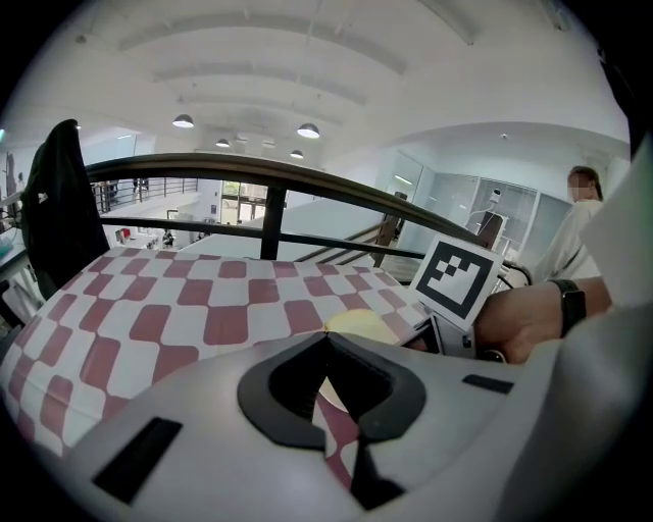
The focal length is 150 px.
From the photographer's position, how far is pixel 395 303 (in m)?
0.390

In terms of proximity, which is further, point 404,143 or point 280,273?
point 404,143

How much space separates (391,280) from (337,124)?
5532mm

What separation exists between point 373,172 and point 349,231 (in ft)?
5.443

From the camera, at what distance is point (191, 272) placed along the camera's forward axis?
300 millimetres

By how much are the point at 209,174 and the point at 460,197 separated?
4.276m

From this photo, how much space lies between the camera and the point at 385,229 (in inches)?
88.61

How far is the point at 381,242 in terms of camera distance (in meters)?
2.332

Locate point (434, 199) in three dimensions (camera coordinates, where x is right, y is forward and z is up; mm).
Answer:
(2745, 3312, 1568)

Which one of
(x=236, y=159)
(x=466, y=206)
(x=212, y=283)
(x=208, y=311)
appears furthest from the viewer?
(x=466, y=206)

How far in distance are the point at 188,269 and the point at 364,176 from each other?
357.1cm

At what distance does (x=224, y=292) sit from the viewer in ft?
0.932

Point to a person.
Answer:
[586,220]

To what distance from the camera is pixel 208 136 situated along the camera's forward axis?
4.233 m

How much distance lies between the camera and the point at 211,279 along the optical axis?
0.302m

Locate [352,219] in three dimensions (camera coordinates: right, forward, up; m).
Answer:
(0.366, 2.102, 0.575)

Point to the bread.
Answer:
(360,324)

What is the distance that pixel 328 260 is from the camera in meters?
2.063

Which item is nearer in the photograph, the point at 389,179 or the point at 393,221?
the point at 393,221
